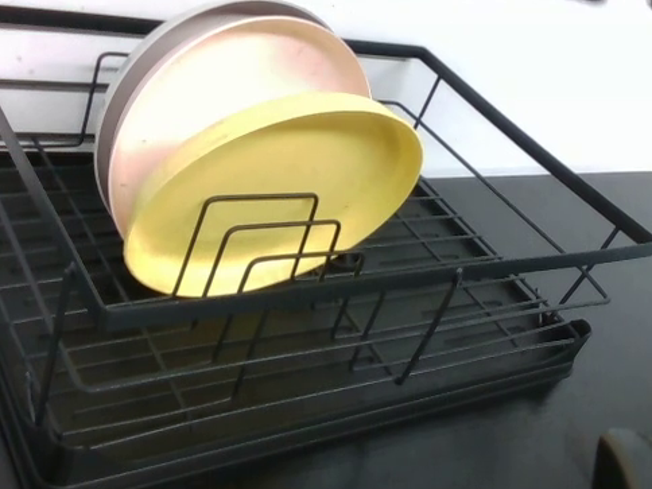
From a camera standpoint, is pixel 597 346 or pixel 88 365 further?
pixel 597 346

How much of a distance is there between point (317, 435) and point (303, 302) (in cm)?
13.0

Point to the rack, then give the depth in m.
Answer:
(319, 354), 0.557 m

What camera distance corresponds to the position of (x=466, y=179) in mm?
897

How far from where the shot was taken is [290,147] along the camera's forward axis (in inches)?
20.64

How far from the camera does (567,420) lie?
1.964ft

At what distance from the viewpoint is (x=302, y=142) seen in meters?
0.526

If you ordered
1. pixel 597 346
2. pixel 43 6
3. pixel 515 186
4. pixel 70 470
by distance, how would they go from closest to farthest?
pixel 70 470, pixel 43 6, pixel 597 346, pixel 515 186

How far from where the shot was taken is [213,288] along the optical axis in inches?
21.52

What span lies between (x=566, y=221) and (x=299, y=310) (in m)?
0.426

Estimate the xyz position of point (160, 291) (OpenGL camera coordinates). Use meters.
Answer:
(-0.106, -0.030, -0.524)

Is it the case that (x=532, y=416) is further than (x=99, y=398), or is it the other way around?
(x=532, y=416)

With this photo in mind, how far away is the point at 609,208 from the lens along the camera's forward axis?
61.8 cm

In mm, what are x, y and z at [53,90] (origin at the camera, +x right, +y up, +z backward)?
(-204, 115, -623)

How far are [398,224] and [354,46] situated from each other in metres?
0.161

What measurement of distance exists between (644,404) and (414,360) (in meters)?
0.257

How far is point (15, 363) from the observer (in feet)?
1.480

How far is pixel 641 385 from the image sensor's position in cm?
67.1
